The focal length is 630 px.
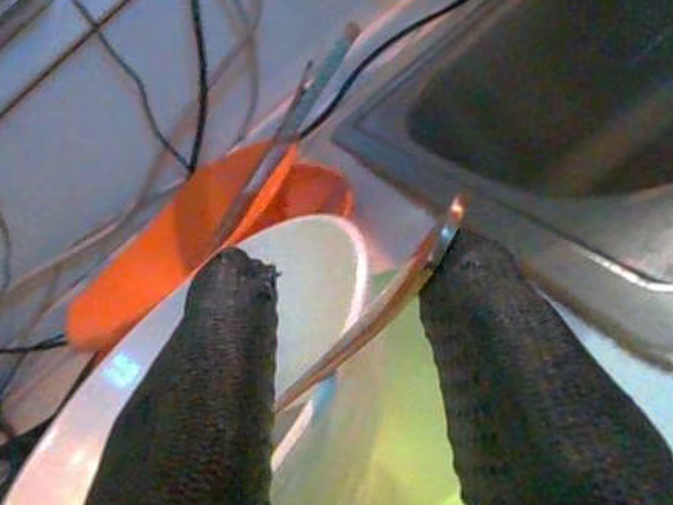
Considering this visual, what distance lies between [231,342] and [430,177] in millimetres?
302

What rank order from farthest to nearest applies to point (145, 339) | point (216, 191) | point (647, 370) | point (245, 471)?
point (216, 191) → point (145, 339) → point (647, 370) → point (245, 471)

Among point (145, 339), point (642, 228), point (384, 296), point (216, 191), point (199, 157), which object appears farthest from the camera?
point (199, 157)

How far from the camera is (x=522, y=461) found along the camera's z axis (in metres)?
0.063

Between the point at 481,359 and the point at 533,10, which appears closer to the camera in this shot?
the point at 481,359

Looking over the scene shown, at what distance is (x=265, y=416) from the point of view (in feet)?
0.235

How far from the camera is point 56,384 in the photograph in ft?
1.660

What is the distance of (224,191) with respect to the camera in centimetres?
45.1

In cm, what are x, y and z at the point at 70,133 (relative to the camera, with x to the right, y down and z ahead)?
(-23.7, -10.5, 53.2)

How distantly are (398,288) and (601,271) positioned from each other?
15.0 centimetres

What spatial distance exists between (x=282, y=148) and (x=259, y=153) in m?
0.078

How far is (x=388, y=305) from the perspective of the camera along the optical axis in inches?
3.84

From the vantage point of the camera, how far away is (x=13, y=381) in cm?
56.0

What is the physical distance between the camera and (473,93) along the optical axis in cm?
50.1

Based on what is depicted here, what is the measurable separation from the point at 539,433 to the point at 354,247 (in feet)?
0.426

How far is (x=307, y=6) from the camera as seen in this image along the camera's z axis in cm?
54.2

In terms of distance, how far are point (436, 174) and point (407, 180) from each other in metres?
0.024

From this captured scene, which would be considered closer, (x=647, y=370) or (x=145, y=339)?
(x=647, y=370)

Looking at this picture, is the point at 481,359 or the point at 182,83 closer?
the point at 481,359

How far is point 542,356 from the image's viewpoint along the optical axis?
68 millimetres

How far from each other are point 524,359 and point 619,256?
0.562 ft

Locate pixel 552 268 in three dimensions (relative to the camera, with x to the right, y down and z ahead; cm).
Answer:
(8.0, 0.6, 23.7)

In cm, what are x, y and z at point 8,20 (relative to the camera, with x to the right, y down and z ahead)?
(-25.5, -18.0, 45.8)
